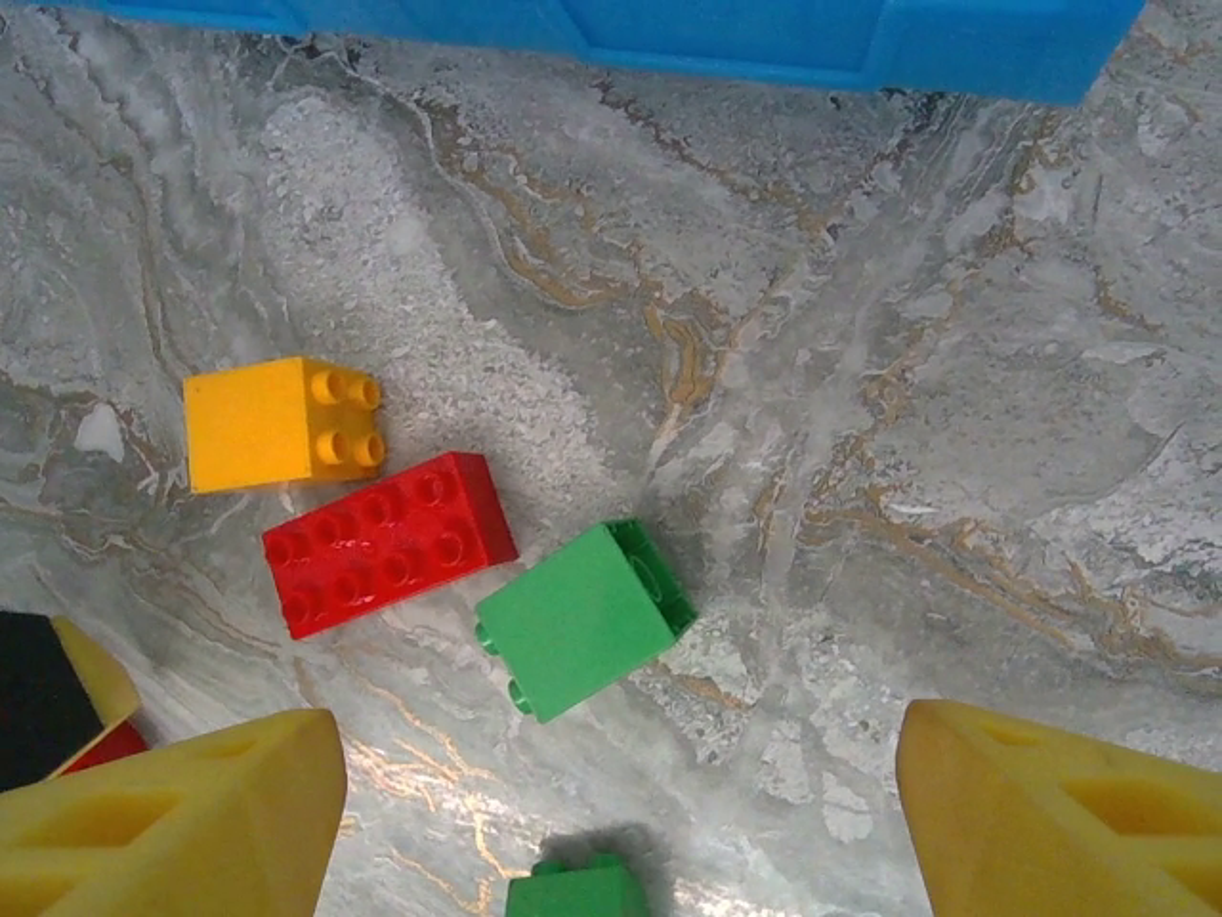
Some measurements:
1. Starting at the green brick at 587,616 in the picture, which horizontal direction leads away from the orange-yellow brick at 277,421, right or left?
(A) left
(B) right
(B) right
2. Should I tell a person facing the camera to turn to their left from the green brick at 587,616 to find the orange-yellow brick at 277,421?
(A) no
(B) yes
(A) no
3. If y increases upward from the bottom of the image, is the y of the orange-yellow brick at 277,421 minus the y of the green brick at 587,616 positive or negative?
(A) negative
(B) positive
(B) positive
